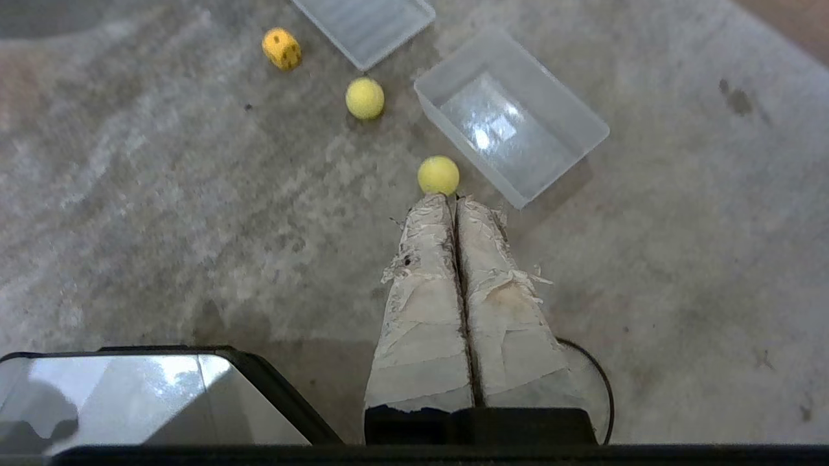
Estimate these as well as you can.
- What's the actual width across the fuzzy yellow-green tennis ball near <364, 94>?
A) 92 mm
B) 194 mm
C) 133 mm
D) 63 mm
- D
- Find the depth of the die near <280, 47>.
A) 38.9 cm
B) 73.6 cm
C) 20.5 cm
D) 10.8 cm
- B
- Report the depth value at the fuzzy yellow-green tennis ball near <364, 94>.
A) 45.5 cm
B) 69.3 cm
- B
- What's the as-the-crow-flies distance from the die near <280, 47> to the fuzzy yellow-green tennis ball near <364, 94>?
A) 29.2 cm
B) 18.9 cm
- B
